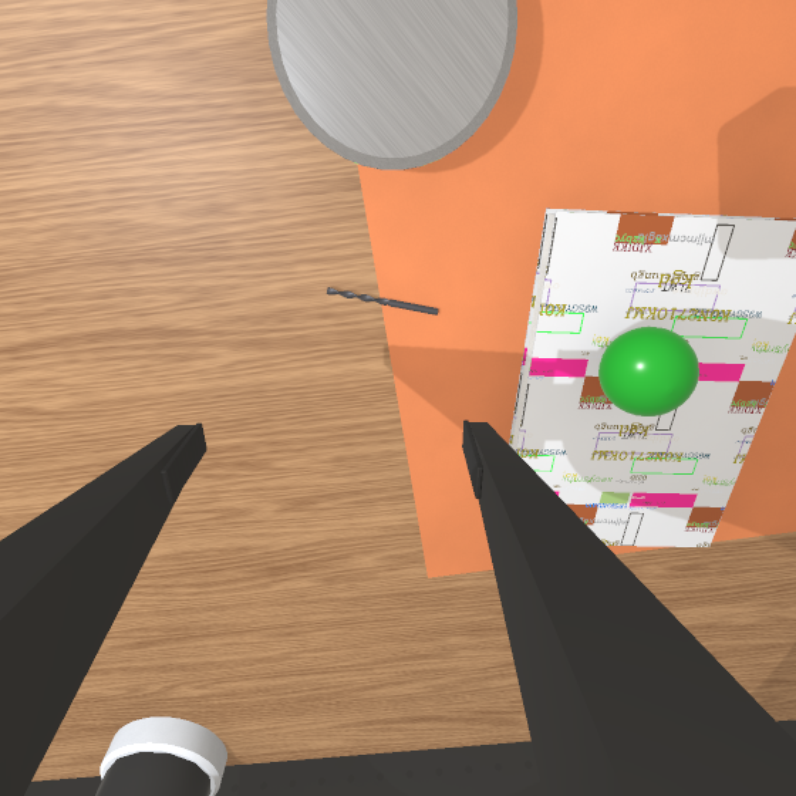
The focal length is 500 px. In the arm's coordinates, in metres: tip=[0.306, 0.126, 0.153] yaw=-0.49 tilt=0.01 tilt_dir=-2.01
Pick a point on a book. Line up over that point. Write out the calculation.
Book: at (682, 293)
Where the gripper would land: (357, 318)
Gap right in the picture ≈ 0.150 m
Gap up in the picture ≈ 0.016 m
Picture right, in the arm's axes = (cos(yaw), sin(yaw)) = (cos(-0.49), sin(-0.49)) = (0.882, -0.471)
Picture up, in the arm's axes = (-sin(yaw), cos(yaw)) = (0.471, 0.882)
Move = gap right * picture right + gap up * picture up = 0.150 * (0.882, -0.471) + 0.016 * (0.471, 0.882) = (0.140, -0.057) m
Goal = tip + move = (0.306, 0.126) + (0.140, -0.057) = (0.446, 0.069) m
Length of the move = sqrt(0.140^2 + (-0.057)^2) = 0.151 m
Already lined up (within 0.02 m)? 0.151 >= 0.02, so no
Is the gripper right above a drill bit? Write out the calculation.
Drill bit: at (385, 302)
Where the gripper would land: (357, 318)
Gap right in the picture ≈ 0.014 m
Gap up in the picture ≈ 0.010 m
Picture right, in the arm's axes = (cos(yaw), sin(yaw)) = (cos(-0.49), sin(-0.49)) = (0.882, -0.471)
Picture up, in the arm's axes = (-sin(yaw), cos(yaw)) = (0.471, 0.882)
Move = gap right * picture right + gap up * picture up = 0.014 * (0.882, -0.471) + 0.010 * (0.471, 0.882) = (0.017, 0.002) m
Goal = tip + move = (0.306, 0.126) + (0.017, 0.002) = (0.323, 0.128) m
Length of the move = sqrt(0.017^2 + 0.002^2) = 0.017 m
Lined up (within 0.02 m)? 0.017 < 0.02, so yes
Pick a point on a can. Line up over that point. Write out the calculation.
Can: at (393, 73)
Where the gripper would land: (357, 318)
Gap right in the picture ≈ 0.018 m
Gap up in the picture ≈ 0.098 m
Picture right, in the arm's axes = (cos(yaw), sin(yaw)) = (cos(-0.49), sin(-0.49)) = (0.882, -0.471)
Picture up, in the arm's axes = (-sin(yaw), cos(yaw)) = (0.471, 0.882)
Move = gap right * picture right + gap up * picture up = 0.018 * (0.882, -0.471) + 0.098 * (0.471, 0.882) = (0.062, 0.078) m
Goal = tip + move = (0.306, 0.126) + (0.062, 0.078) = (0.368, 0.204) m
Length of the move = sqrt(0.062^2 + 0.078^2) = 0.100 m
Already lined up (within 0.02 m)? 0.100 >= 0.02, so no
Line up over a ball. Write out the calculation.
Ball: at (648, 371)
Where the gripper would land: (357, 318)
Gap right in the picture ≈ 0.121 m
Gap up in the picture ≈ -0.007 m
Picture right, in the arm's axes = (cos(yaw), sin(yaw)) = (cos(-0.49), sin(-0.49)) = (0.882, -0.471)
Picture up, in the arm's axes = (-sin(yaw), cos(yaw)) = (0.471, 0.882)
Move = gap right * picture right + gap up * picture up = 0.121 * (0.882, -0.471) + (-0.007) * (0.471, 0.882) = (0.103, -0.063) m
Goal = tip + move = (0.306, 0.126) + (0.103, -0.063) = (0.409, 0.063) m
Length of the move = sqrt(0.103^2 + (-0.063)^2) = 0.121 m
Already lined up (within 0.02 m)? 0.121 >= 0.02, so no
